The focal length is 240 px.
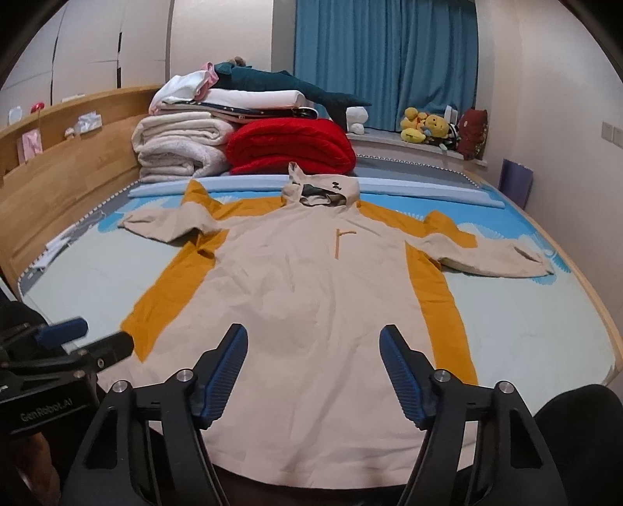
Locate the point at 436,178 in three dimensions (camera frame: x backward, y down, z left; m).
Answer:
(-1.111, -0.458, -0.664)

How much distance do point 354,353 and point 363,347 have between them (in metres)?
0.015

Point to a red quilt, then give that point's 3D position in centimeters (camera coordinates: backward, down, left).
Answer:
[292, 148], at (-90.2, -47.3, 8.4)

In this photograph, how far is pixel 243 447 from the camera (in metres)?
0.199

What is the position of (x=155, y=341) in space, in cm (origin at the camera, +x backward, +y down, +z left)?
(-29.1, 11.7, 23.7)

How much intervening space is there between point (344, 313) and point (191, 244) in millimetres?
393

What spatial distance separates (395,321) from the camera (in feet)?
1.051

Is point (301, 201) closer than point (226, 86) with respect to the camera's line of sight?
Yes

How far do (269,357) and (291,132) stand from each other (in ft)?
2.774

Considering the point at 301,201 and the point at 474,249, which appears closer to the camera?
the point at 474,249

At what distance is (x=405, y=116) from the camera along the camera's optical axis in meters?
1.352

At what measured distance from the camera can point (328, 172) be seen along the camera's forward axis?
95.1cm

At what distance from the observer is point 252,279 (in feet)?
1.209

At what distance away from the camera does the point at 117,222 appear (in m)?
0.668

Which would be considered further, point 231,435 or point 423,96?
point 423,96

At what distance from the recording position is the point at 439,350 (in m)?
0.279

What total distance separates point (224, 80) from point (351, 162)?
2.564 ft

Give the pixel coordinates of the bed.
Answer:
(97,288)

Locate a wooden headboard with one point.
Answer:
[70,171]

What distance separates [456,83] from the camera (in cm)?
136.0
